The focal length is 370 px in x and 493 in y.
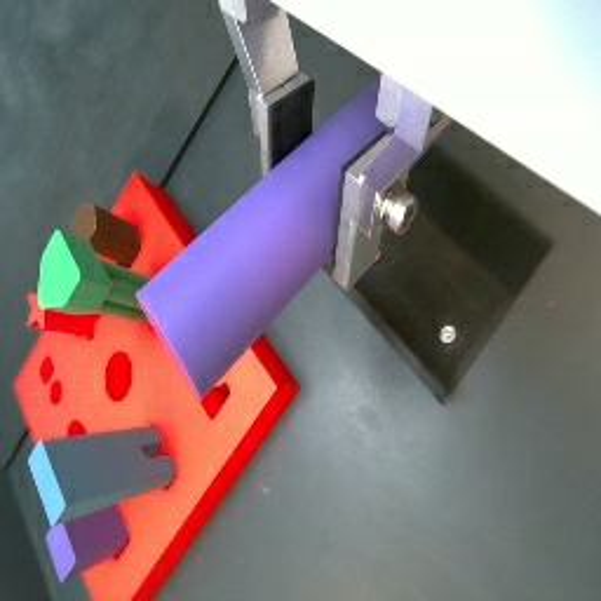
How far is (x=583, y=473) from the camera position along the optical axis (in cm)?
24.3

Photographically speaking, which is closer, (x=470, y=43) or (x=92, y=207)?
(x=470, y=43)

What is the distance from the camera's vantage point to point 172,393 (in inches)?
12.55

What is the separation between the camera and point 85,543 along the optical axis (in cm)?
28.6

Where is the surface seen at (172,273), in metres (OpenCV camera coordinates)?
(-0.040, -0.007, 0.121)

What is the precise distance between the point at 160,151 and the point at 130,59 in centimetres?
7.1

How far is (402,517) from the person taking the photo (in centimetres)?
28.2

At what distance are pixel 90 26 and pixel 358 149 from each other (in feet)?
1.114

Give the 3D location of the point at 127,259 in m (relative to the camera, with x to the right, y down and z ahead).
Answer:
(-0.157, -0.031, 0.349)

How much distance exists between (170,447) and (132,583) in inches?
3.67

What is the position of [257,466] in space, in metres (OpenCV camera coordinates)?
(-0.033, 0.111, 0.334)

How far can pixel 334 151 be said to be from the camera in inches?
5.68

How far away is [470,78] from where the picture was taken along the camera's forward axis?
64 millimetres

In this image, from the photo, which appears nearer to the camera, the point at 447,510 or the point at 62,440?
the point at 62,440

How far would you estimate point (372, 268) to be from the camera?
307 millimetres

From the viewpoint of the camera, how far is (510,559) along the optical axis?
252 millimetres

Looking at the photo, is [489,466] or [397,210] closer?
[397,210]

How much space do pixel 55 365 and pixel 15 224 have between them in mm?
120

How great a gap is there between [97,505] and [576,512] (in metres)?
0.318

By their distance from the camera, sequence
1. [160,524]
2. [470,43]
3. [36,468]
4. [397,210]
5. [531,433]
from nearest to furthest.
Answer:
[470,43]
[397,210]
[36,468]
[531,433]
[160,524]

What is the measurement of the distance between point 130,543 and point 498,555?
294 millimetres

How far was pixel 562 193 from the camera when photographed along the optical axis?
26.7 cm

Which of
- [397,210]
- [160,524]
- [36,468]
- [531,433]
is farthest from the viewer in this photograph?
[160,524]
